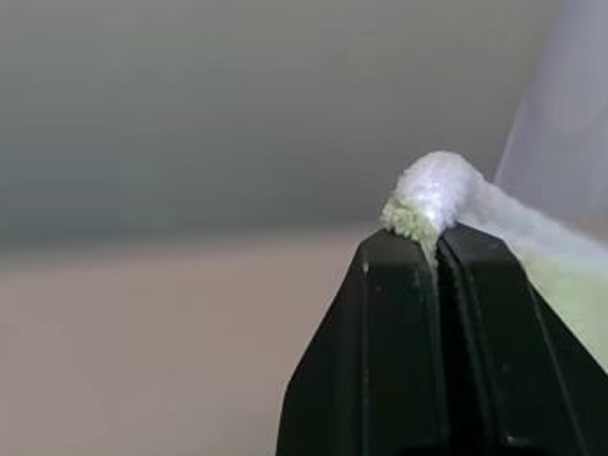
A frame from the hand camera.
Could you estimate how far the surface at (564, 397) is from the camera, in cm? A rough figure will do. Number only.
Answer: 6
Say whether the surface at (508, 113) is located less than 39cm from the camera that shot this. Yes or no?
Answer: no
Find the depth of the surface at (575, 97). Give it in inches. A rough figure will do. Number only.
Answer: 34
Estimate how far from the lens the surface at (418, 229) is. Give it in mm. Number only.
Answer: 91
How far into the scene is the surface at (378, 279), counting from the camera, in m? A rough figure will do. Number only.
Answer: 0.08
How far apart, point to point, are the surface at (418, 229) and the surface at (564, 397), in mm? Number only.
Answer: 33
